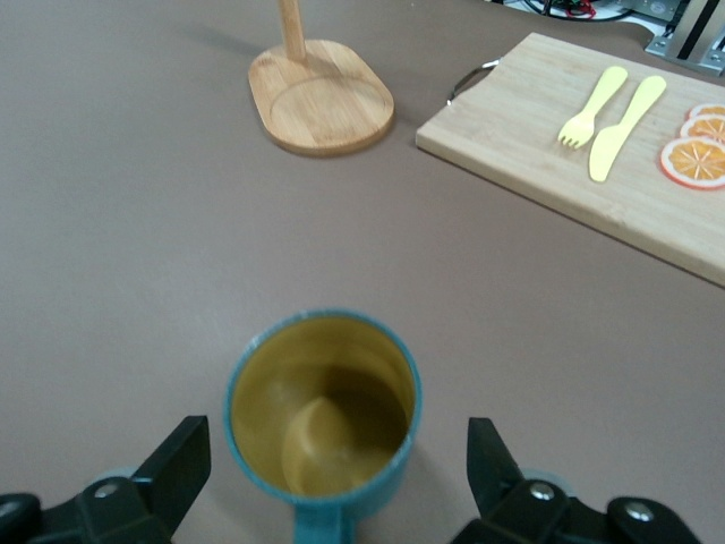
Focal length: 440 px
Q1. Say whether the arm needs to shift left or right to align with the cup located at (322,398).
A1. Easy: left.

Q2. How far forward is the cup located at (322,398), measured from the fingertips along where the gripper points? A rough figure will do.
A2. Approximately 0.10 metres.

